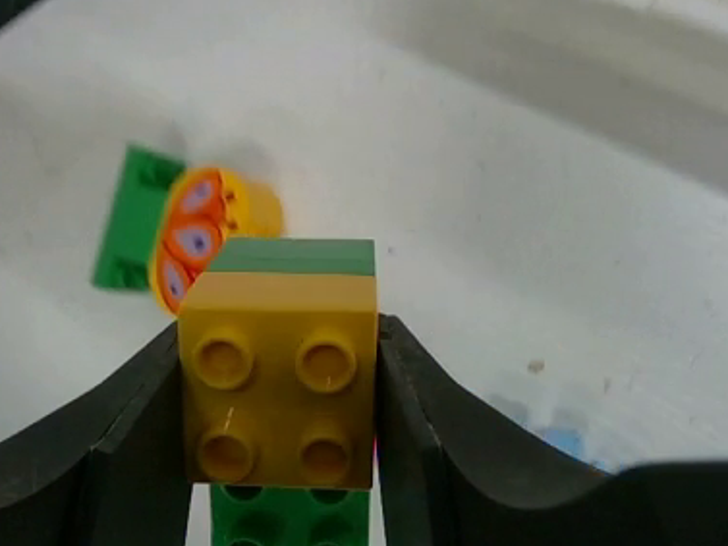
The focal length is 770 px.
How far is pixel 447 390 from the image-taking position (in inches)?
4.14

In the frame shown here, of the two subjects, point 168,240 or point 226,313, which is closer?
point 226,313

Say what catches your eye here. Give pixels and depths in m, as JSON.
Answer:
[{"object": "green brick", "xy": [294, 531], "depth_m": 0.149}, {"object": "yellow brick", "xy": [279, 381], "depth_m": 0.123}]

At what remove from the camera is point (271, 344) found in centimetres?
12.2

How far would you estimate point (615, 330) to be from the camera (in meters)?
0.272

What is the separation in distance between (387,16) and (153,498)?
254 mm

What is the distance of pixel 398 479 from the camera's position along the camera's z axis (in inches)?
3.97

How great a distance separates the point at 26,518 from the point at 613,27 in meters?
0.209

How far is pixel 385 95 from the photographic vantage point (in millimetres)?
309

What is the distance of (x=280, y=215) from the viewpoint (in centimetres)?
32.1

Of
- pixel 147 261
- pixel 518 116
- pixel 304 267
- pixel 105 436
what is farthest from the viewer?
pixel 147 261

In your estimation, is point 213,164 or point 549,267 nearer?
point 549,267

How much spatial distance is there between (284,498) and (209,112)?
23.2 centimetres

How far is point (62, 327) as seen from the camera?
364 mm

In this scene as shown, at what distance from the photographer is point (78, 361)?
0.358 meters

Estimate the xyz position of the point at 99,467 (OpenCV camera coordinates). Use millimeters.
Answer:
(-28, 20, 79)

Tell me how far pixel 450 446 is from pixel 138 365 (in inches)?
2.10

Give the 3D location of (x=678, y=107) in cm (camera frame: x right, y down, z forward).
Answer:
(10.9, -5.8, 26.8)
